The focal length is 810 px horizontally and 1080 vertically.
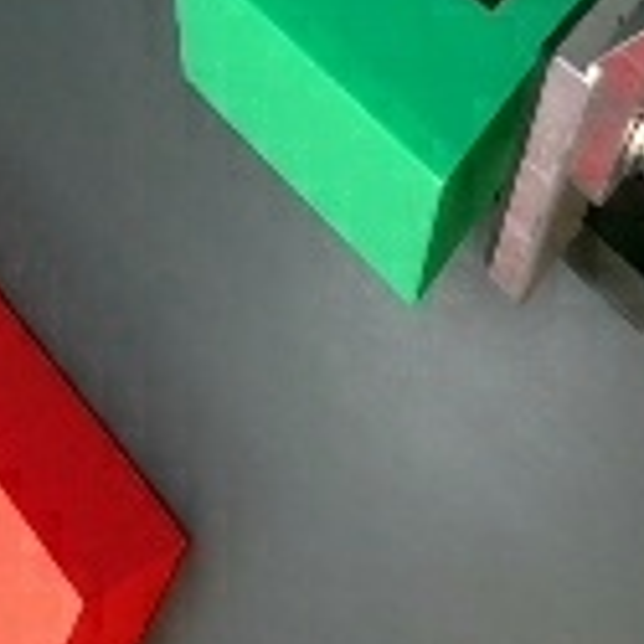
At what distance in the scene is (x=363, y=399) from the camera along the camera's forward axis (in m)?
0.230

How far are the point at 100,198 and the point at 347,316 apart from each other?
0.297 ft

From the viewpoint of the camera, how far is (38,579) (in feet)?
0.682

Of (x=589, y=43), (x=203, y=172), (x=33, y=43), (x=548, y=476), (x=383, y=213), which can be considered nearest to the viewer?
(x=589, y=43)

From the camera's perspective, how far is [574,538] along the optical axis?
211 millimetres

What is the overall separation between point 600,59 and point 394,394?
127mm

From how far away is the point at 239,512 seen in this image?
0.247 meters

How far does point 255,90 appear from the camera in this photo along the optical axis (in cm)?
14.8

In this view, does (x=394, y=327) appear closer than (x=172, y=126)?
Yes

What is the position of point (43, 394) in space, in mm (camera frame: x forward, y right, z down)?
(252, -87, 17)

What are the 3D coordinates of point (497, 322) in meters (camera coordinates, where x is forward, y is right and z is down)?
(0.216, 0.046, 0.000)

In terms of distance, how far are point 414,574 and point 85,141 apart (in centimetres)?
14.6

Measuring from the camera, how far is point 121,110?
0.257 metres

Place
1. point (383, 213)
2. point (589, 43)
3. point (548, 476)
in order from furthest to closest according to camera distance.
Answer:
point (548, 476) → point (383, 213) → point (589, 43)

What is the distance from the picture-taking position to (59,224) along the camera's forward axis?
0.268m

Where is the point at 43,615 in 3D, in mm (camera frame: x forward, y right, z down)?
(208, -71, 56)

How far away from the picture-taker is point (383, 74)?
0.430 feet

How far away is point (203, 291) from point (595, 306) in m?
0.113

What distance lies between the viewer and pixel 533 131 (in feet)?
0.394

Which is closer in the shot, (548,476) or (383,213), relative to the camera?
(383,213)

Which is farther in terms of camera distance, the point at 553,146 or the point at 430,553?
the point at 430,553

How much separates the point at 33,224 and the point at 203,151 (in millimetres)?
69
